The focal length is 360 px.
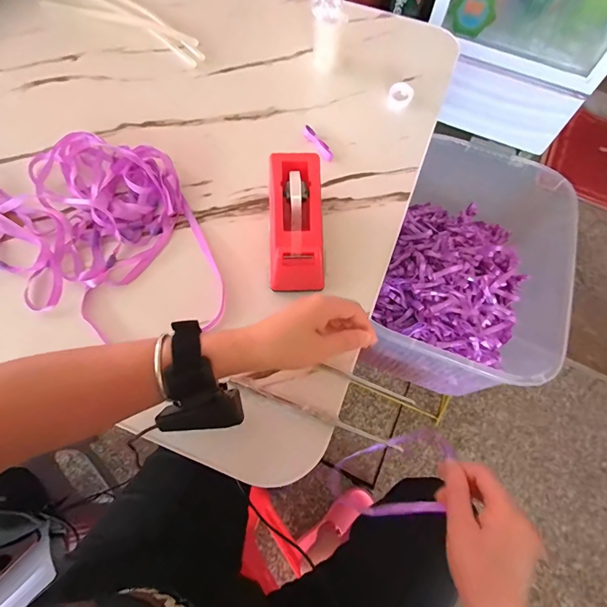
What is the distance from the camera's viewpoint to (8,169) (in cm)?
48.3

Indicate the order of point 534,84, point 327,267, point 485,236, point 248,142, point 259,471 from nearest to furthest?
point 259,471 < point 327,267 < point 248,142 < point 485,236 < point 534,84

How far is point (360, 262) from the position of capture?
0.445 m

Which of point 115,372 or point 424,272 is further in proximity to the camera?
point 424,272

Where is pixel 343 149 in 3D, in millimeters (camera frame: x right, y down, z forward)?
(58, -224, 518)

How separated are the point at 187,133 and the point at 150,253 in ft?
0.684

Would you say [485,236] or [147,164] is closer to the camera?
[147,164]

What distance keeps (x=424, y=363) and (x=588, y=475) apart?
870mm

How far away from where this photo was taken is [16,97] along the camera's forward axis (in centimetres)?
56.4

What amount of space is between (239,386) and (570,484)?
116.2 cm

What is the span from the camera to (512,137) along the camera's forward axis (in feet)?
4.720

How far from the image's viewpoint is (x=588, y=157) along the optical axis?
1.664m

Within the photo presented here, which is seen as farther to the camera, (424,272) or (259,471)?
(424,272)

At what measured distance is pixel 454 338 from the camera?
0.663m

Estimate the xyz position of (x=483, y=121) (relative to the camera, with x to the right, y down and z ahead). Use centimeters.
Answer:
(72.8, -73.9, 144.6)

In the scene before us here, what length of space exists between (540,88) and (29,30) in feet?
5.001

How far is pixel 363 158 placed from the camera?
0.515m

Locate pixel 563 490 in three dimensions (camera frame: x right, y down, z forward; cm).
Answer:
(74.4, 53.5, 102.2)

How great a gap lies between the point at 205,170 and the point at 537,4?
1.629 meters

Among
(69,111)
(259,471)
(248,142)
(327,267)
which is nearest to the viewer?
(259,471)

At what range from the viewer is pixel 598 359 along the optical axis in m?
1.209

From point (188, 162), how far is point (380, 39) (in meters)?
0.411

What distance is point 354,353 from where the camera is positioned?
39.1 centimetres
